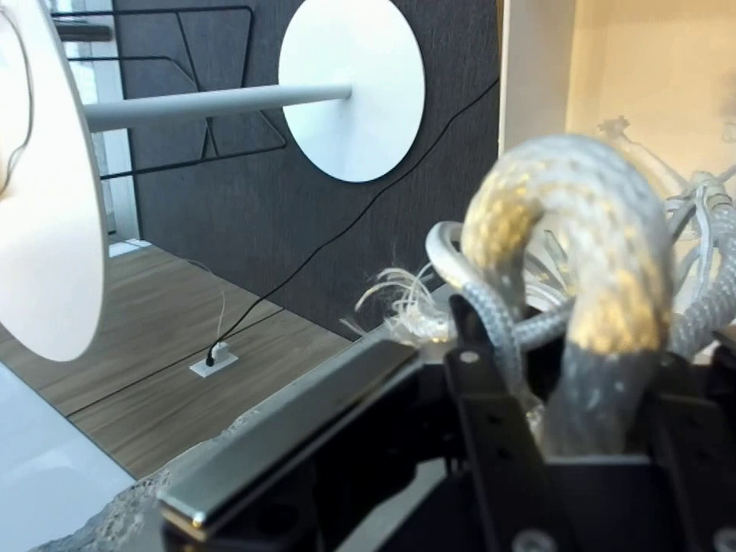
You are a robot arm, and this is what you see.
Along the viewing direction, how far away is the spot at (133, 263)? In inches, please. 113.0 in
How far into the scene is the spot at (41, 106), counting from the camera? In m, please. 0.837 m
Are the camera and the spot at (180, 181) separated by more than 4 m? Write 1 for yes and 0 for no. 0
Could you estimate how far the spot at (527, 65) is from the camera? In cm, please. 58.5 cm
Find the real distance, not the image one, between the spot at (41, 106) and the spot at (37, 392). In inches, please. 55.2 in
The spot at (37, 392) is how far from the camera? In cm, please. 192.7 cm
